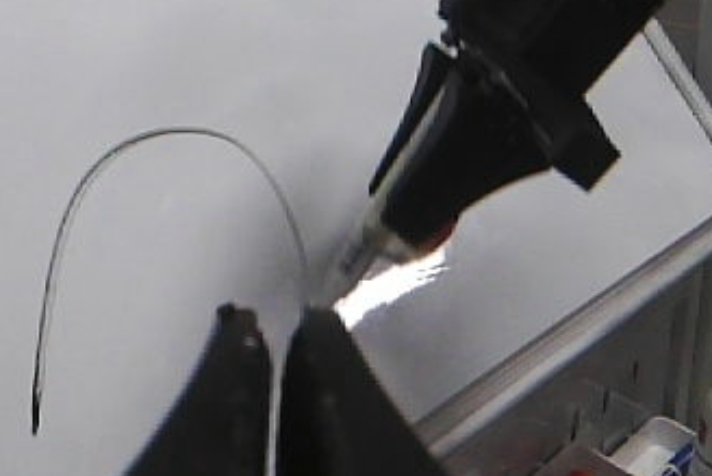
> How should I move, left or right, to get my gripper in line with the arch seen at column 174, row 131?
Left!
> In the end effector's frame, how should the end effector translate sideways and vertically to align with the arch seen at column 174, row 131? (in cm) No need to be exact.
It's 4 cm to the left and 12 cm down.
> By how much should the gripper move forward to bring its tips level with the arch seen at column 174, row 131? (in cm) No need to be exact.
35 cm along the approach axis.
